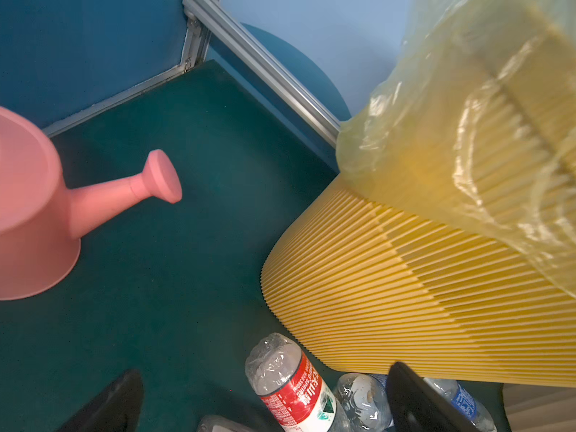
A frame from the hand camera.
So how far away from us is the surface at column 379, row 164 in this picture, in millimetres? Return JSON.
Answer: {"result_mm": 159}
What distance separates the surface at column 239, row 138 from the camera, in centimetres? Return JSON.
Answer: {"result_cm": 44.3}
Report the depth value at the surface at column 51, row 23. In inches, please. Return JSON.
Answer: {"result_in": 9.6}
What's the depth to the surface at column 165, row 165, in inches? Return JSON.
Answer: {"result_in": 7.7}
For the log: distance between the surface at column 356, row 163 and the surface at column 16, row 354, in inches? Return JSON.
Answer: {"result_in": 11.9}
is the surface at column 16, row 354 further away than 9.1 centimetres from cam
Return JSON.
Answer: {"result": true}
